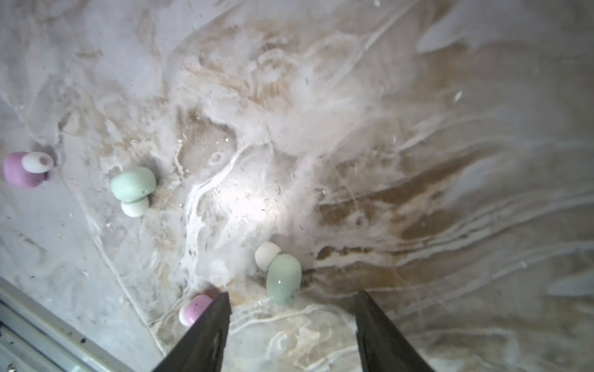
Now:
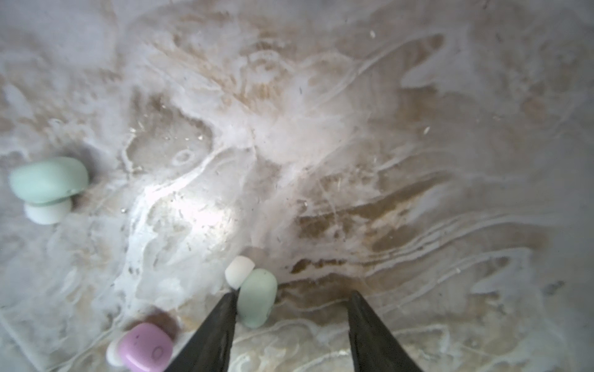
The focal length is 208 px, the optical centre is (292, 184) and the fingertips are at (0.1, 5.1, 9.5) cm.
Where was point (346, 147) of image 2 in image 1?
[360, 130]
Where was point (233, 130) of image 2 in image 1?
[252, 129]
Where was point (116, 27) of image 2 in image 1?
[160, 61]
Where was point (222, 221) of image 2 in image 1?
[251, 211]
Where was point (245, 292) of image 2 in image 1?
[271, 276]
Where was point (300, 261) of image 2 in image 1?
[324, 248]
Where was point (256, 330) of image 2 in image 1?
[290, 311]
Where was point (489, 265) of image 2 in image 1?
[576, 259]
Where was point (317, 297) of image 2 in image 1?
[345, 284]
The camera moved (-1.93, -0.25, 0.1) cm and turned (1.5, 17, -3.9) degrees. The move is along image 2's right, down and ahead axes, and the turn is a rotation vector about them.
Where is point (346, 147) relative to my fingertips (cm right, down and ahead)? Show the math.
In image 1: (360, 130)
Lens distortion: small
With the camera's turn undone = (360, 130) rotated by (-1.5, -17, 3.9) degrees = (299, 141)
Shift in x = 299 - 346 = -47 px
Pixels from centre = 299 - 292 = 7 px
Depth = (focal length × move right - pixels from centre × move ahead) / shift = (208 × (-1.93) - 7 × 0.1) / (-47) = (-401.44 - 0.7) / (-47) = -402.14 / (-47) = 8.6 cm
Right of the camera = (x - centre x) × depth / focal length = (346 - 292) × 8.6 / 208 = 2.2 cm
Down from the camera = (y - centre y) × depth / focal length = (147 - 184) × 8.6 / 208 = -1.5 cm
From the fingertips = (right, down, depth) - fingertips = (2.2, -1.5, 8.6) - (0.1, 5.1, 9.5) = (2.1, -6.6, -0.9) cm
If I closed now, would that point be between the fingertips? no
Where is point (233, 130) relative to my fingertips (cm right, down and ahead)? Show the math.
In image 1: (252, 129)
Lens distortion: small
With the camera's turn undone = (252, 129) rotated by (-1.5, -17, 3.9) degrees = (187, 124)
Shift in x = 187 - 233 = -46 px
Pixels from centre = 187 - 292 = -105 px
Depth = (focal length × move right - pixels from centre × move ahead) / shift = (208 × (-1.93) - (-105) × 0.1) / (-46) = (-401.44 - (-10.5)) / (-46) = -390.94 / (-46) = 8.5 cm
Right of the camera = (x - centre x) × depth / focal length = (233 - 292) × 8.5 / 208 = -2.4 cm
Down from the camera = (y - centre y) × depth / focal length = (130 - 184) × 8.5 / 208 = -2.2 cm
From the fingertips = (right, down, depth) - fingertips = (-2.4, -2.2, 8.5) - (0.1, 5.1, 9.5) = (-2.5, -7.3, -1.0) cm
If I closed now, would that point be between the fingertips? no
